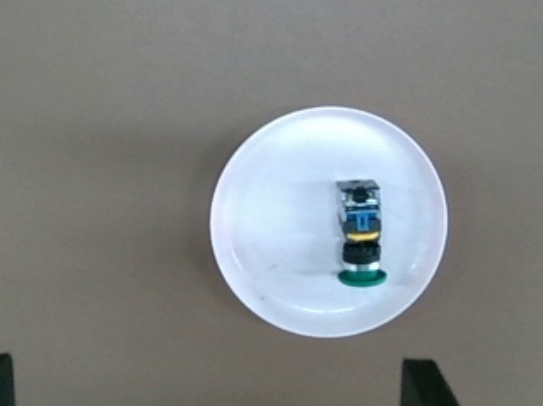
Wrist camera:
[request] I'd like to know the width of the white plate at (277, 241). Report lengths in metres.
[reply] about 0.185m
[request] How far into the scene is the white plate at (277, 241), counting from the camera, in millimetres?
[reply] about 531mm
